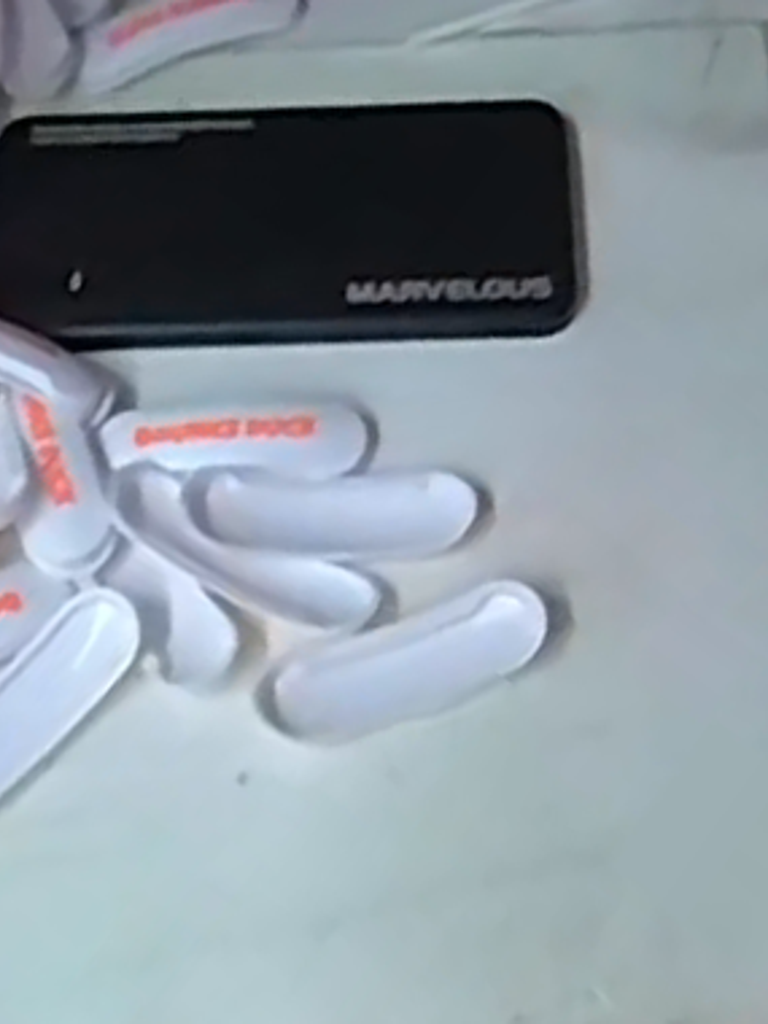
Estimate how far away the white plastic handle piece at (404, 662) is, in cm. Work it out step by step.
Endpoints: (265, 716), (549, 614)
True size ~ 7.2 cm
Size in the image = sqrt((549 - 265)**2 + (716 - 614)**2) = 302 px
Focal length ~ 1720 px
Distance from the camera = focal length * true size / size in the image = 1720 * 7.2 / 302 = 41.0 cm
